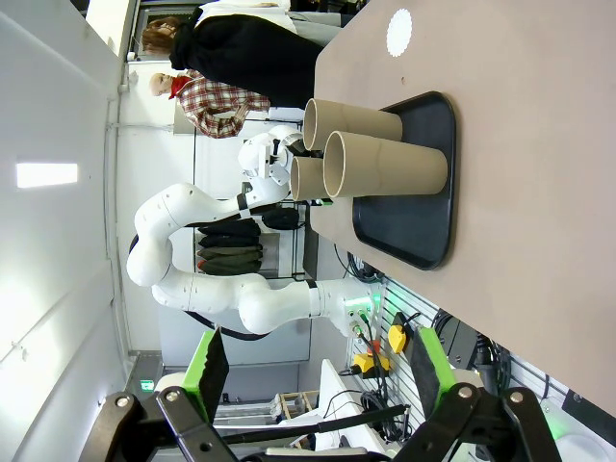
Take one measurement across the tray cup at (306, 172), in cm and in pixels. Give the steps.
True size ≈ 7.8 cm
Endpoints: (305, 158), (309, 198)
Size in the image = √((309 − 305)² + (198 − 158)²) = 40 px
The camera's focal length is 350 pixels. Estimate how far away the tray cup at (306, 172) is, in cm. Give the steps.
Distance = focal length × true size ÷ size in the image = 350 × 7.8 ÷ 40 = 68.2 cm
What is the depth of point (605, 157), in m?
0.217
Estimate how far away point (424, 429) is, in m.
0.082
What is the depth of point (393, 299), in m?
0.904
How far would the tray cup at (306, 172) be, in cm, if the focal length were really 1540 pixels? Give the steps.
Distance = focal length × true size ÷ size in the image = 1540 × 7.8 ÷ 40 = 300.3 cm
